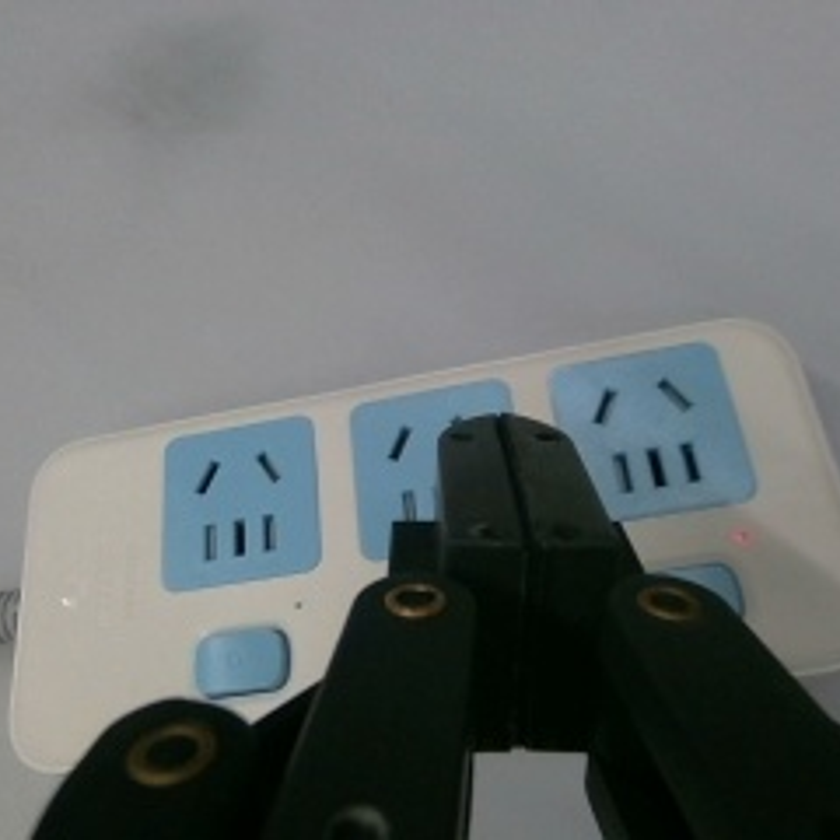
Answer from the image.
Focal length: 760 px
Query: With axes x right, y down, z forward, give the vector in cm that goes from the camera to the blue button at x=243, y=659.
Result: [-3.3, 4.6, 14.4]
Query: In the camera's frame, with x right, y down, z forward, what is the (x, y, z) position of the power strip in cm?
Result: [-4.3, 2.1, 15.7]
